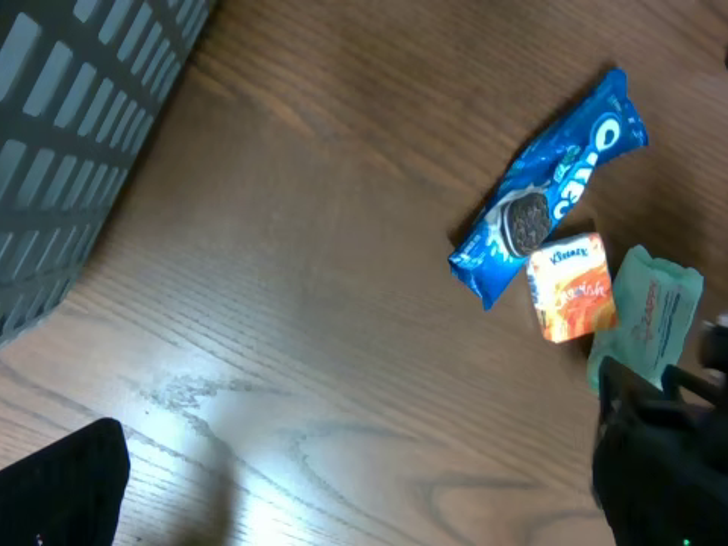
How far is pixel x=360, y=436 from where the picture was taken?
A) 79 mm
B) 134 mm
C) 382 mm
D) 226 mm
C

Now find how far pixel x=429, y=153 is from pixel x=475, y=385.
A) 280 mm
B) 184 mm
B

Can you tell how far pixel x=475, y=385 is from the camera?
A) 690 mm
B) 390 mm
B

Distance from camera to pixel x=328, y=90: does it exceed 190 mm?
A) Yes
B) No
A

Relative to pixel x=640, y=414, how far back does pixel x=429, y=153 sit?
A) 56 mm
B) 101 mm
B

